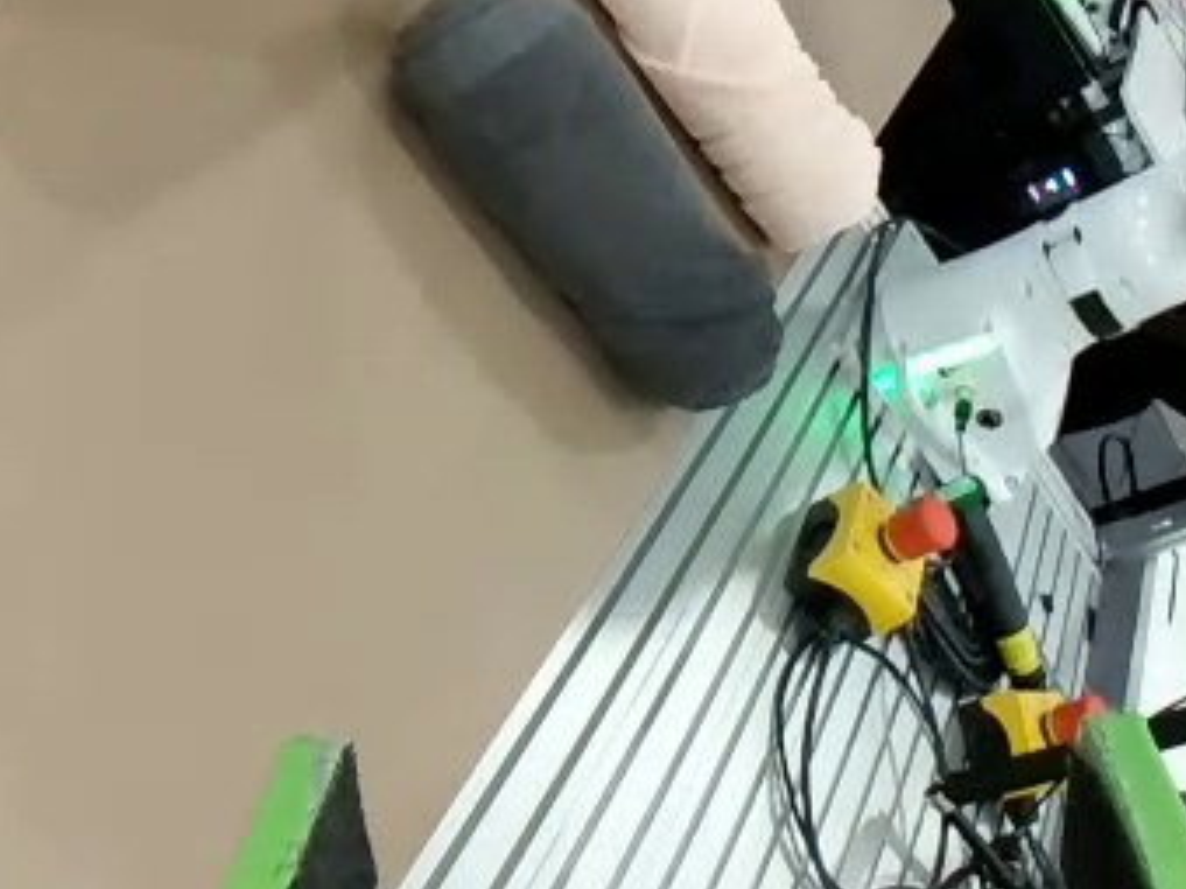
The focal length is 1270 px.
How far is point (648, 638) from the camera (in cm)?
71.5
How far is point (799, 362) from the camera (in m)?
0.942
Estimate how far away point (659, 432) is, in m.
0.557
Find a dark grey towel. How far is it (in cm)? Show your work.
Location: (516, 89)
Edges: (522, 253), (665, 134)
Size in pixels = √((665 − 522)² + (253 − 134)²) = 186 px
True size ≈ 7.5 cm
Distance from the camera = focal length × true size ÷ size in pixels = 1270 × 7.5 ÷ 186 = 51.2 cm
